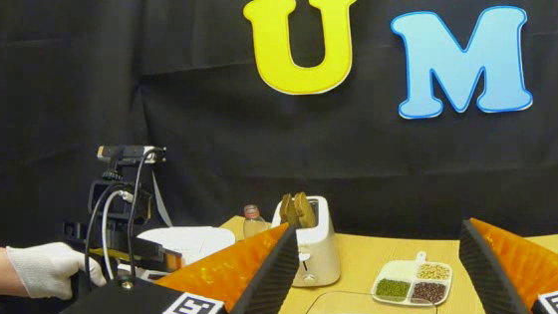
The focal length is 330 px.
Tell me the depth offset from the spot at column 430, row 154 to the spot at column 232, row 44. About 16.7 centimetres.
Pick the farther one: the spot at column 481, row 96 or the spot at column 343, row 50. The spot at column 343, row 50.
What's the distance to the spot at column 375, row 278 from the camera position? About 63.3 centimetres.
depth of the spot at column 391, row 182 About 80.7 centimetres.
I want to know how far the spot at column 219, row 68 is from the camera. About 93.9 centimetres.
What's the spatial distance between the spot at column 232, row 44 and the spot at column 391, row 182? About 63.6 centimetres.
